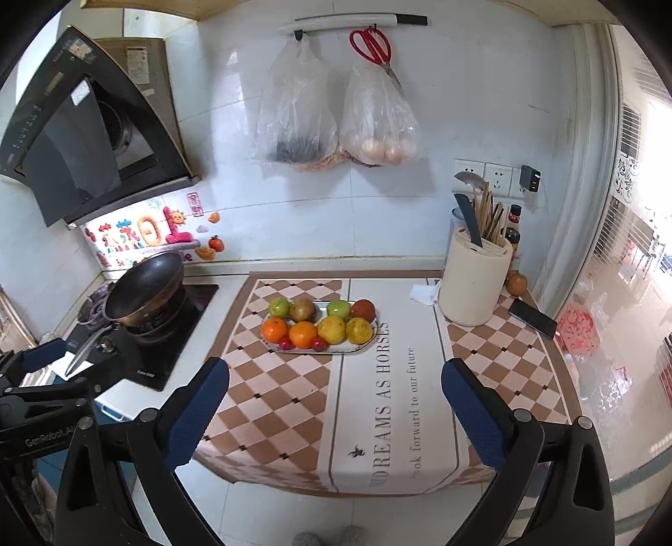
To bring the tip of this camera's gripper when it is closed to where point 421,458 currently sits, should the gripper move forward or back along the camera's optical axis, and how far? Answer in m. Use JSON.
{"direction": "forward", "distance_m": 0.233}

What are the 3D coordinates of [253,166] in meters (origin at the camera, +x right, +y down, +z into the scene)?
(-0.213, -0.313, 0.611)

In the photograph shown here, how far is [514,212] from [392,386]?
533mm

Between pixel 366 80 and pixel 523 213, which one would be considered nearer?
pixel 366 80

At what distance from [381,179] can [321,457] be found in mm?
631

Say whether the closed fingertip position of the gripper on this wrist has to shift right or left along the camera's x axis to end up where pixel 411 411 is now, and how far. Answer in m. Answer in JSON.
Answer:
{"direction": "right", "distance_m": 0.147}

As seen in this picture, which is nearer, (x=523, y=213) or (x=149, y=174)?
(x=149, y=174)

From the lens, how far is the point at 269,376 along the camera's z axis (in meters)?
0.53

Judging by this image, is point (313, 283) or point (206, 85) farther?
point (313, 283)

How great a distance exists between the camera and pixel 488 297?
518 mm

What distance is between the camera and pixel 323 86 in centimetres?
41.6

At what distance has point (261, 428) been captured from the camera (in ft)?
1.43

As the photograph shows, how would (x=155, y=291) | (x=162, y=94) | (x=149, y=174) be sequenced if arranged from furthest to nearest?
(x=155, y=291)
(x=149, y=174)
(x=162, y=94)

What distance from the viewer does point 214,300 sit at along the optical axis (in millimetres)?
743

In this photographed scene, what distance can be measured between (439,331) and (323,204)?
441mm

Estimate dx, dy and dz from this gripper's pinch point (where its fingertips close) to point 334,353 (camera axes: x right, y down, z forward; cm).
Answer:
(0.0, 10.8, 41.3)

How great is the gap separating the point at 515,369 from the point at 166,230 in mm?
1112

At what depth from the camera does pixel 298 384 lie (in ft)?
1.67

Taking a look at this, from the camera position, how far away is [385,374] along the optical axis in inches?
20.11

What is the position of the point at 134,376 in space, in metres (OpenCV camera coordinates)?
(-0.547, 0.249, 0.520)

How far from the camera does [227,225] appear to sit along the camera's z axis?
737mm

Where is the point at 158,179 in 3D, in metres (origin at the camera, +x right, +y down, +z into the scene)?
(-0.480, -0.287, 0.547)

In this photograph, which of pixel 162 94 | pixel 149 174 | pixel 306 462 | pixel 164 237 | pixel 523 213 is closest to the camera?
pixel 306 462

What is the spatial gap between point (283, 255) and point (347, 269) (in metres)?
0.20

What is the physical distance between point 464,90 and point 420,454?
774 millimetres

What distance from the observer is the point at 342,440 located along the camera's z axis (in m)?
0.41

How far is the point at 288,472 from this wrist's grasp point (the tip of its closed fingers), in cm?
41.1
